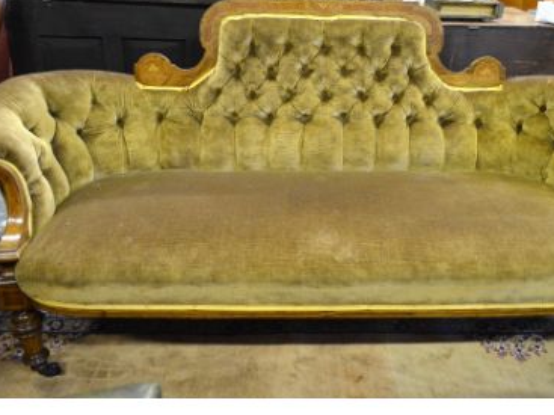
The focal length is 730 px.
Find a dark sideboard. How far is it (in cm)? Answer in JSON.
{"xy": [180, 9], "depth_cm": 256.2}
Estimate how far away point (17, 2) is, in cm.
255.0
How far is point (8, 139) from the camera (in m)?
1.779
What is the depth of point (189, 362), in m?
1.939
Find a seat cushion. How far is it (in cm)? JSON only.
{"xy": [320, 243], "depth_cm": 178.2}
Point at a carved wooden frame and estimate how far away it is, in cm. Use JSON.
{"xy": [310, 6], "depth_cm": 219.4}
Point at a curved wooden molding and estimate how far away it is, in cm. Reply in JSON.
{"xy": [311, 311], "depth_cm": 179.8}
